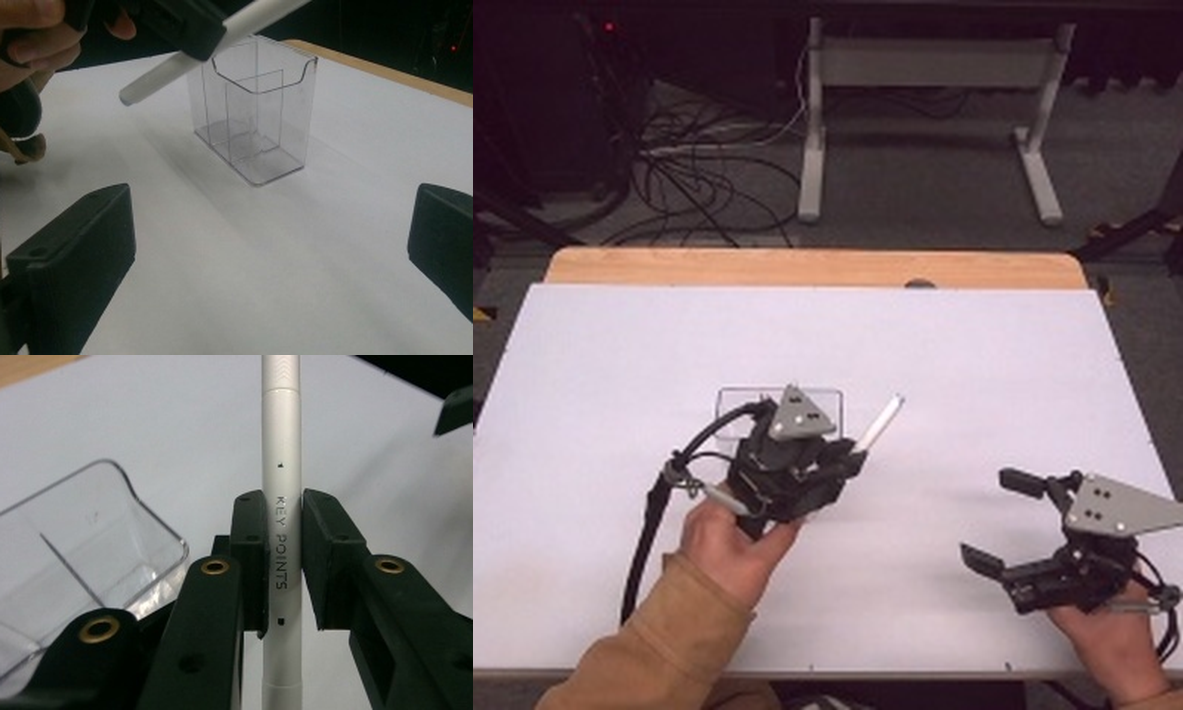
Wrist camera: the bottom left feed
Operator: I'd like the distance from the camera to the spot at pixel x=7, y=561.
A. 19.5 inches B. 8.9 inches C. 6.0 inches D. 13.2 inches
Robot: C.
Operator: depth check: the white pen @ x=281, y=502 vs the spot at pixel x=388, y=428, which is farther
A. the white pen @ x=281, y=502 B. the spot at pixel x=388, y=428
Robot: B.
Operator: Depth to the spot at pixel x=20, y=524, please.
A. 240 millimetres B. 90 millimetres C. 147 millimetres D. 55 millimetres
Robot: C.
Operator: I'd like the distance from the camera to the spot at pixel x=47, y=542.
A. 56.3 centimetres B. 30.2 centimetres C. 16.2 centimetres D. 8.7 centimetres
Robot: C.
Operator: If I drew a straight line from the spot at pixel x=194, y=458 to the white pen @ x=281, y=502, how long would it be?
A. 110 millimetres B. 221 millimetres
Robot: B.
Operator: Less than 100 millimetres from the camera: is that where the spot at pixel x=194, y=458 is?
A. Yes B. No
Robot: B.
